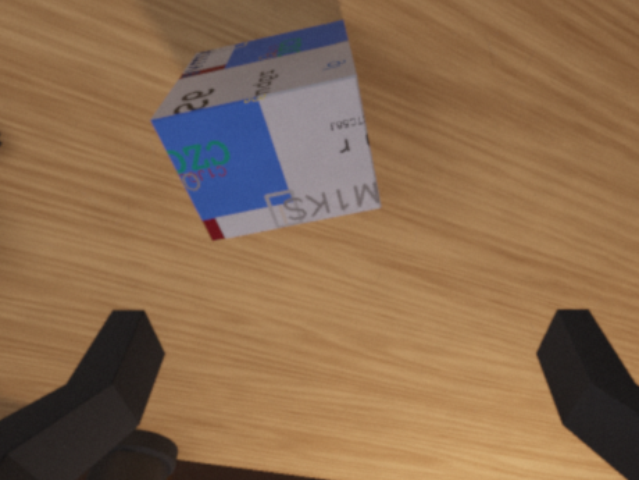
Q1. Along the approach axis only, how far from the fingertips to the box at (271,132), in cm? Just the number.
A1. 8.6

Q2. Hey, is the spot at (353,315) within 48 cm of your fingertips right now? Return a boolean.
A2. true

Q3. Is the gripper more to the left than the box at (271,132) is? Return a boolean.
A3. false

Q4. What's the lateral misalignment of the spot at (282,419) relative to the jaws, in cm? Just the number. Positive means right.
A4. -7.2

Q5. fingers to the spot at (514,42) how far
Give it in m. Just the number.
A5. 0.206

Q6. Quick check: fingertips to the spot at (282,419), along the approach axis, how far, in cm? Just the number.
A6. 15.0

